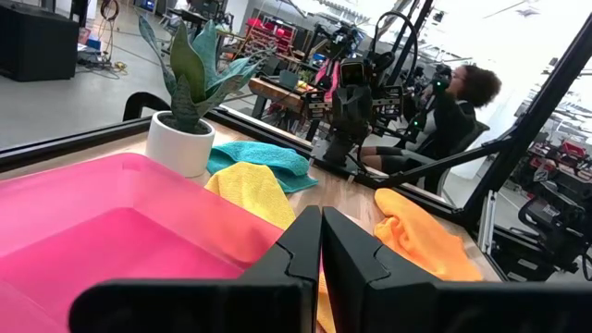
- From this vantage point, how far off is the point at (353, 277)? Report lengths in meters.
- around 0.067 m
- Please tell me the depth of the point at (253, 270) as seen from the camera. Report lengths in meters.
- around 0.062 m
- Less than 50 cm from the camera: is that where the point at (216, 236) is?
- yep
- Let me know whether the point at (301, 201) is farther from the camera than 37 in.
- nope
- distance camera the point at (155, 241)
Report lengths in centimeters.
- around 33.1 cm
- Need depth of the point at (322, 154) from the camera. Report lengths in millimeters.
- around 773 mm
